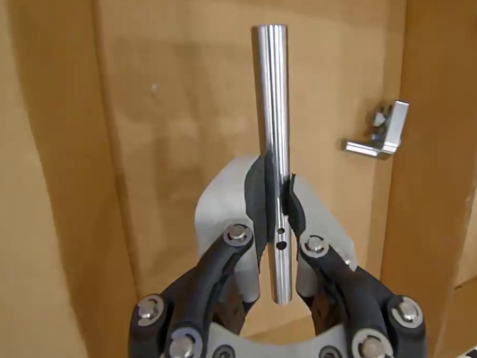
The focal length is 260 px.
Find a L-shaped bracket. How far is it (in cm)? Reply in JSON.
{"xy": [377, 138], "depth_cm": 18.5}
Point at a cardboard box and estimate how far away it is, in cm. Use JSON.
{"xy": [52, 161], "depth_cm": 7.4}
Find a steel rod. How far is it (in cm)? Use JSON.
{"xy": [272, 97], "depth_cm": 10.5}
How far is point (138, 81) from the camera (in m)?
0.126
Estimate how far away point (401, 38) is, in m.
0.184
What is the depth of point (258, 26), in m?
0.097
